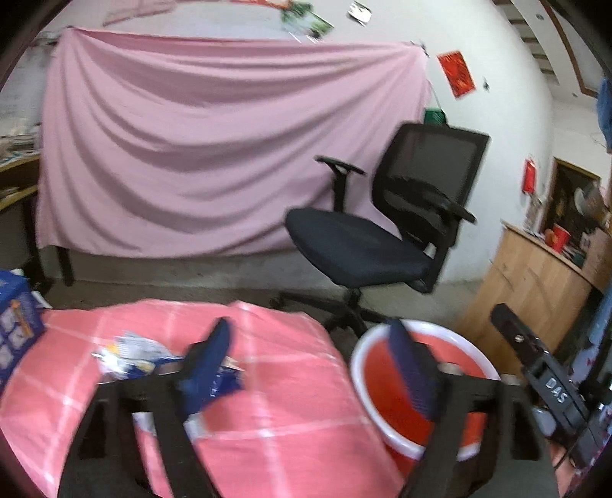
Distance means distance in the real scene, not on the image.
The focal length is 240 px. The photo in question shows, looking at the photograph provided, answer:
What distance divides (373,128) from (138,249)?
1.18 meters

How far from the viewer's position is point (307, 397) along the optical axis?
0.22 meters

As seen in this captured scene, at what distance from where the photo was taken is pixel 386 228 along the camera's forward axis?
1103 millimetres

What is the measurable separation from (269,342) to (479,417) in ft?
1.21

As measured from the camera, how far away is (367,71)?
825mm

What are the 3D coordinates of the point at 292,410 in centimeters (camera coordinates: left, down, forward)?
(1.4, 15.0, 19.8)

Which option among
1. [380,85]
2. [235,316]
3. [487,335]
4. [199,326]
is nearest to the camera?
[199,326]

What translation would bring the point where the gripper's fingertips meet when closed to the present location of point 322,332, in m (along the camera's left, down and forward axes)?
(-0.024, 0.081, 0.227)

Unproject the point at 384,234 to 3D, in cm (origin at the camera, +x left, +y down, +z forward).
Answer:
(-28.3, -9.0, 83.2)

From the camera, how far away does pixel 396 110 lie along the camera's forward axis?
0.93 m

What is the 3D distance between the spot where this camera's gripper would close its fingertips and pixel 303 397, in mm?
141

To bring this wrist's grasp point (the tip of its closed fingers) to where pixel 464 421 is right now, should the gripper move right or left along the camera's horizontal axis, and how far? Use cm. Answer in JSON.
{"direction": "right", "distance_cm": 5.1}

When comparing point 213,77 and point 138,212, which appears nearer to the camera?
point 213,77

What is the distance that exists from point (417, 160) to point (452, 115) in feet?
2.60

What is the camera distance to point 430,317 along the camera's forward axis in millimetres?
1300

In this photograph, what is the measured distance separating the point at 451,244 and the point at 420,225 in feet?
0.96

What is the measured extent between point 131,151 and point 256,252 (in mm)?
721

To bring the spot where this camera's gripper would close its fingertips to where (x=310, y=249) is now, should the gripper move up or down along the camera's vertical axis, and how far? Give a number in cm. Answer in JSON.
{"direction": "up", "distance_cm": 6.0}

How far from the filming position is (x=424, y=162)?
760mm

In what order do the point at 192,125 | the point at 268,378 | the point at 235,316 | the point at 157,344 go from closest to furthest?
the point at 157,344 < the point at 268,378 < the point at 235,316 < the point at 192,125

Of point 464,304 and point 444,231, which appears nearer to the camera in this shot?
point 444,231

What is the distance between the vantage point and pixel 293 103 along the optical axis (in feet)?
2.68

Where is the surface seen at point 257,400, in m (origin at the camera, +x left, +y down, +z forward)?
(0.050, 0.143, 0.201)

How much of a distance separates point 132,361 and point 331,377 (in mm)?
218

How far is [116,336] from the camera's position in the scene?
0.698ft

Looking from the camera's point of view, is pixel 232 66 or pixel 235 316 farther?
pixel 232 66

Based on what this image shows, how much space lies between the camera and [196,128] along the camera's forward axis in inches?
28.84
